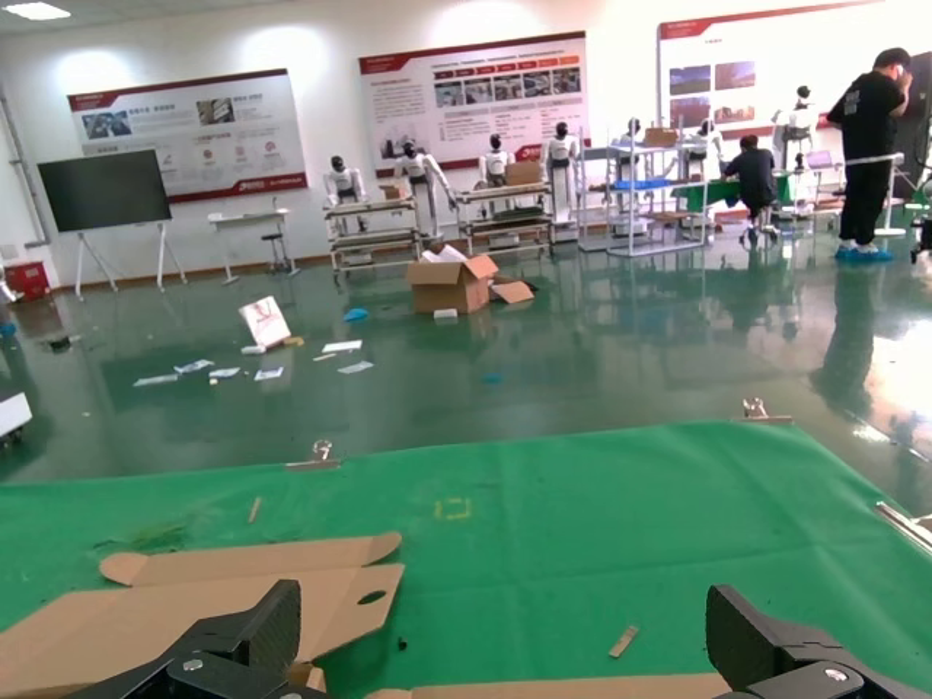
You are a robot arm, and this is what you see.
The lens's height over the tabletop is thirty-five centimetres.
